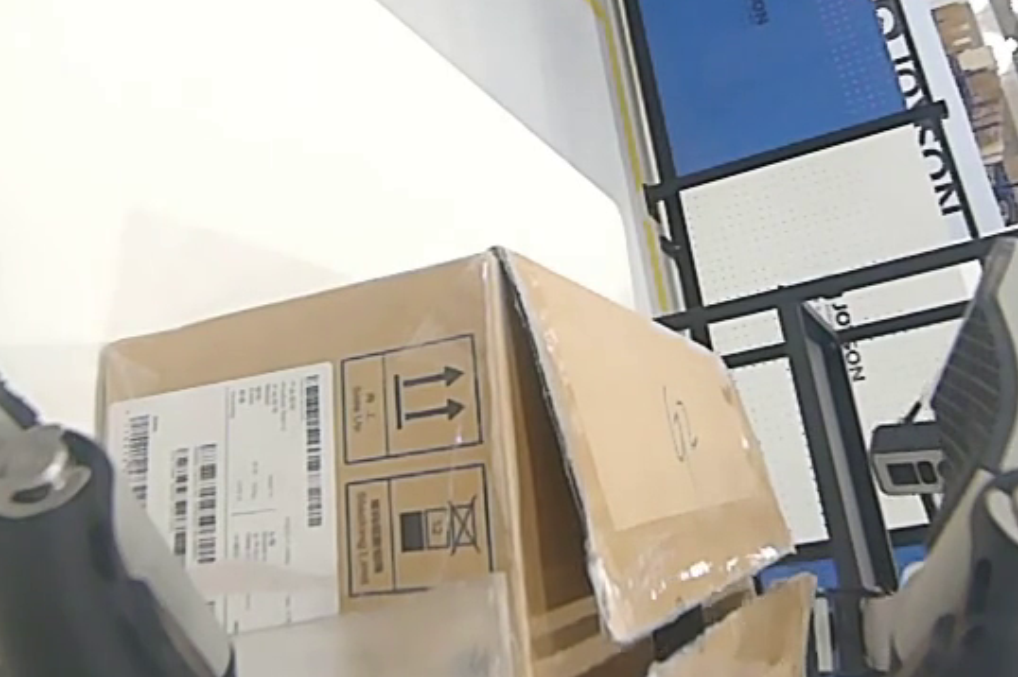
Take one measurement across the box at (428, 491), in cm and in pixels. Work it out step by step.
Real size ≈ 20.8 cm
Edges: (128, 338), (676, 617)
Size in the image = √((676 − 128)² + (617 − 338)²) = 615 px
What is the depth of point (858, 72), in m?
3.432
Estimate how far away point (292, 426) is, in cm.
27.9
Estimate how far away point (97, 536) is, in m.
0.076
